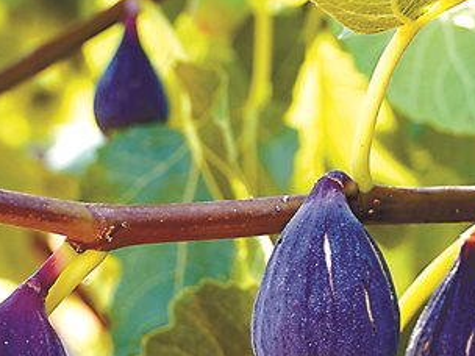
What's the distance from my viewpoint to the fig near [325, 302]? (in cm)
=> 56.9 centimeters, roughly.
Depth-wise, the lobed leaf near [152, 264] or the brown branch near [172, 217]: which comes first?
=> Should be the brown branch.
